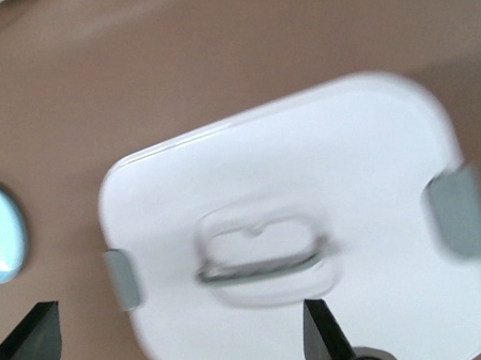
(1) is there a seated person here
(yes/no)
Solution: no
(2) Locate the box with one point. Not visible? Then just say "unknown".
Solution: (313, 167)
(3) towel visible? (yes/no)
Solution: no
